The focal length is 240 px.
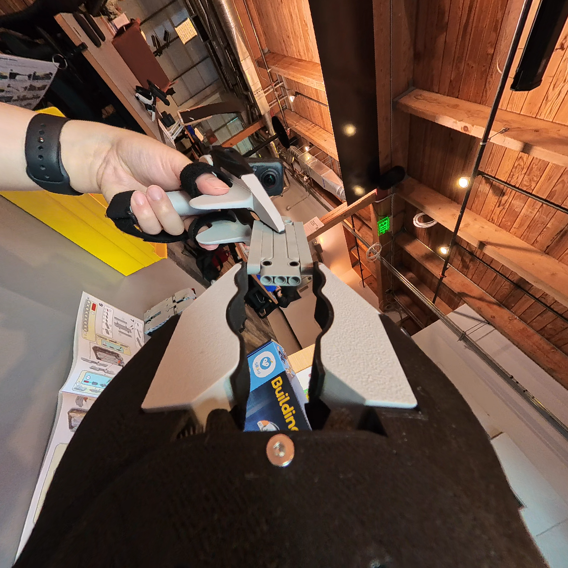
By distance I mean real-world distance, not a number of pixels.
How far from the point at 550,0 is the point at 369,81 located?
5.096 feet

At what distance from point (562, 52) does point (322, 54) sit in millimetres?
1778

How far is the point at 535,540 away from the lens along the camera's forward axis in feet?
9.235

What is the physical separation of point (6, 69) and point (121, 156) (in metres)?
1.403

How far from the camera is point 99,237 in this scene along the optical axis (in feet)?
1.496

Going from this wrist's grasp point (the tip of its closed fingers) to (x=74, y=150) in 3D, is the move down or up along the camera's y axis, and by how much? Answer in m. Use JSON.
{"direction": "up", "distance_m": 0.099}

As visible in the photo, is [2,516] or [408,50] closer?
[2,516]

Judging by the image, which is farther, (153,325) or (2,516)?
(153,325)

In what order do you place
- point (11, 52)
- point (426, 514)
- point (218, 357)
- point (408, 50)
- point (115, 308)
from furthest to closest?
point (408, 50) → point (11, 52) → point (115, 308) → point (218, 357) → point (426, 514)

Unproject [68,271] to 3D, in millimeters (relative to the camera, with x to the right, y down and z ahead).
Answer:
(-366, -21, 404)

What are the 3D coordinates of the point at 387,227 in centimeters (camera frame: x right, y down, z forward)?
(187.1, -103.1, 431.2)

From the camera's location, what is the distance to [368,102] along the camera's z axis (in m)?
2.769

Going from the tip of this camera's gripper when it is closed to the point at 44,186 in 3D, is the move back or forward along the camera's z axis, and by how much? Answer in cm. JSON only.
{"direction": "forward", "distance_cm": 5.5}

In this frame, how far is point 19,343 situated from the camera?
0.282m

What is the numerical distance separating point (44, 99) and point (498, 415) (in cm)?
571.3

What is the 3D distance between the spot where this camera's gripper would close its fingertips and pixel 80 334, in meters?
0.364

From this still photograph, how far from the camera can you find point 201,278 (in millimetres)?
3187

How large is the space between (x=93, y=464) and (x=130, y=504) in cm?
1.6

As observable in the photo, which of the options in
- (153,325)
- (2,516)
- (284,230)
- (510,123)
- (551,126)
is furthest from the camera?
(510,123)

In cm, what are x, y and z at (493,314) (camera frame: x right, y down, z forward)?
(309.7, 44.5, 353.2)

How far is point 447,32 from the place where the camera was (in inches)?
87.24

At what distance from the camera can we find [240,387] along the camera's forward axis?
7.3 centimetres

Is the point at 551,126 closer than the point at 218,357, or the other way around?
the point at 218,357

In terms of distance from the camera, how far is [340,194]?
4.575m

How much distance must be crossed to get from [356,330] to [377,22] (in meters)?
3.459

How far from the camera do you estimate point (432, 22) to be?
2287 millimetres

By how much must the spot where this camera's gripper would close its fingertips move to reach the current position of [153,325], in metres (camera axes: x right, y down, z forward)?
(-0.267, 0.099, 0.337)
